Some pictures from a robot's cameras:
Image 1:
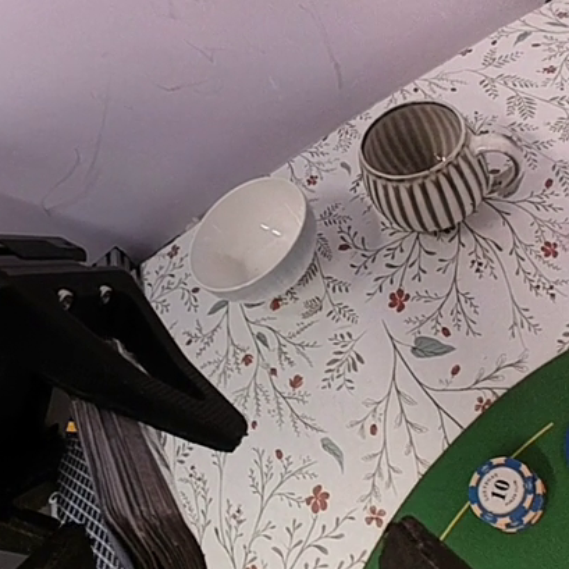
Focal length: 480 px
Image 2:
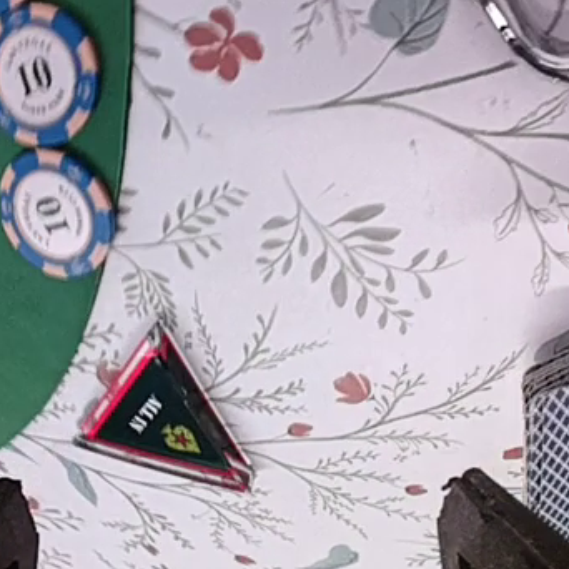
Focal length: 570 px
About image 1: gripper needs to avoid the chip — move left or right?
Left

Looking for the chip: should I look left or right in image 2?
Left

